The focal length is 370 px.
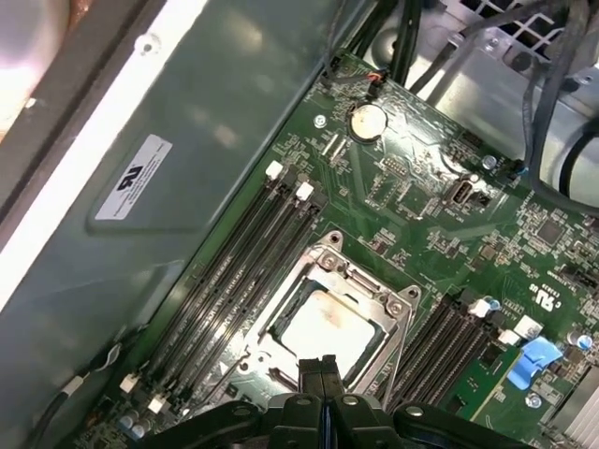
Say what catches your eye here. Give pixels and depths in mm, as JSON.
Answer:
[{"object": "cpu cover", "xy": [366, 286], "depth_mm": 213}]

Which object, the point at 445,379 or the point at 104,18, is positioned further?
the point at 445,379

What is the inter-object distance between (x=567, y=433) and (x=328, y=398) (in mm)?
173

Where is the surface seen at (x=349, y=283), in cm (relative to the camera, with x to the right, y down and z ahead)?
(3.0, 3.2, 21.3)

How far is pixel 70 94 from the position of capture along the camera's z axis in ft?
0.24

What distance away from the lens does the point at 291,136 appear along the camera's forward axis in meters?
0.22

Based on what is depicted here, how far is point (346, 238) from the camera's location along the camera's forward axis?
21.9 cm

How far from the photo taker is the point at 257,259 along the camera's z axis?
21.9 cm

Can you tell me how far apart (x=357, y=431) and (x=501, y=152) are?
185mm

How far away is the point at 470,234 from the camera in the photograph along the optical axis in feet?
0.71

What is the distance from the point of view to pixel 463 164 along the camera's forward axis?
0.706 feet

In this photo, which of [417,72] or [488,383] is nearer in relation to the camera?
[488,383]

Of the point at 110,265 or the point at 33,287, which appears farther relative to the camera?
the point at 110,265

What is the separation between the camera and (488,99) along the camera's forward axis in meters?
0.23

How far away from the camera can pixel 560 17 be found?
0.19m

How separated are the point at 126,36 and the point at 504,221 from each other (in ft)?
0.70

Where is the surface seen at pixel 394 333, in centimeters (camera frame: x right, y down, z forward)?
(5.6, 6.1, 21.5)

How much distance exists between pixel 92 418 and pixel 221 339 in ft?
0.32
